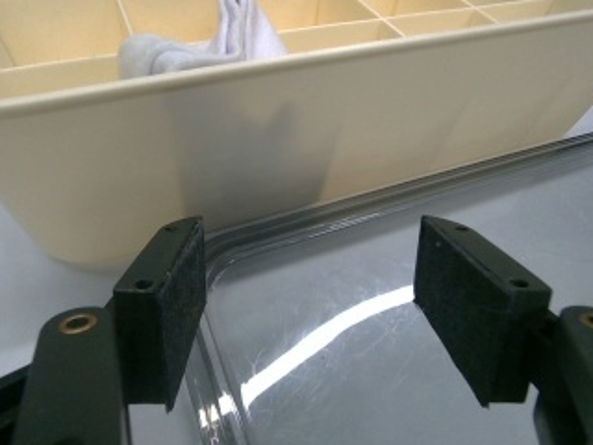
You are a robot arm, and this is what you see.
Input: What distance separates the organizer wall seen at (249, 147) from the camera? Report lengths in meters. A rough figure will do.
Output: 0.13 m
Input: What distance separates the spot at (295, 195) from the camera? Report lengths in meters. A rough figure will do.
Output: 0.16 m
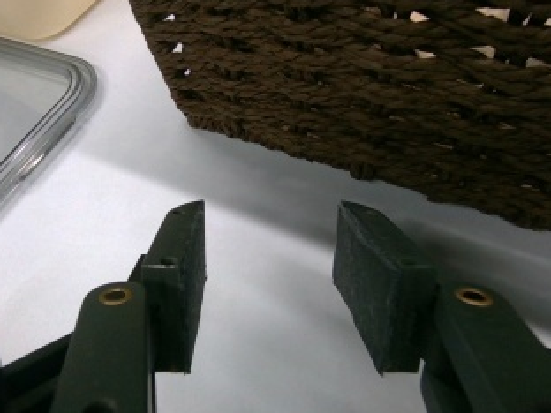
Input: What distance separates the spot at (276, 221) from the camera? Report lengths in meters. A rough figure will do.
Output: 0.14 m
Input: What distance separates the dark wicker basket seen at (394, 92) from the camera? Report lengths in meters. A rough figure will do.
Output: 0.11 m
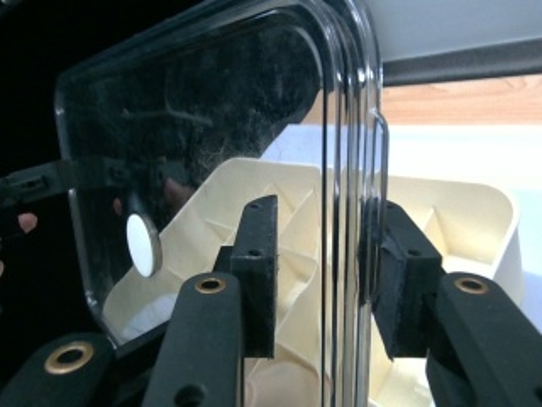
Input: What distance separates the spot at (361, 307) from the camera? Report lengths in meters. A rough figure will do.
Output: 0.09 m
Input: What distance separates the spot at (525, 56) from the camera? Report lengths in meters. A rough figure will do.
Output: 1.21 m
